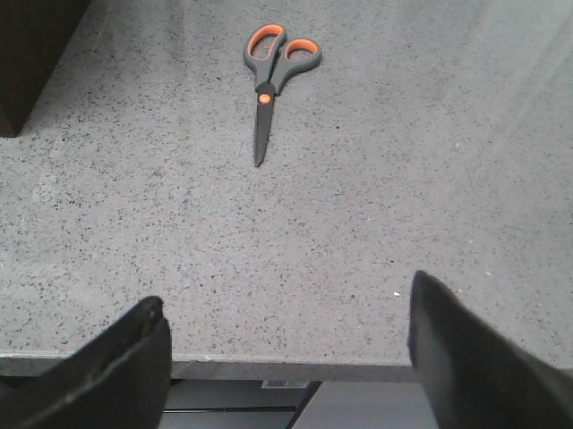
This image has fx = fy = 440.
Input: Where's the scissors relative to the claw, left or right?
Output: left
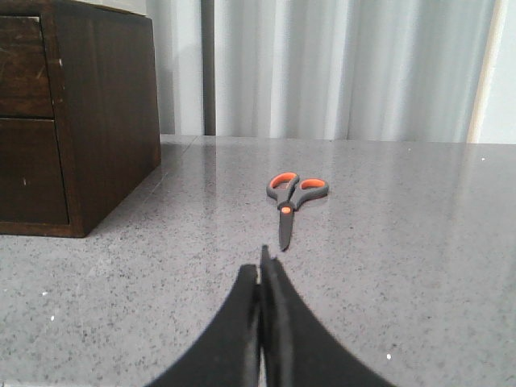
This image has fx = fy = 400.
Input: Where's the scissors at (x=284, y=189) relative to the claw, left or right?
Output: right
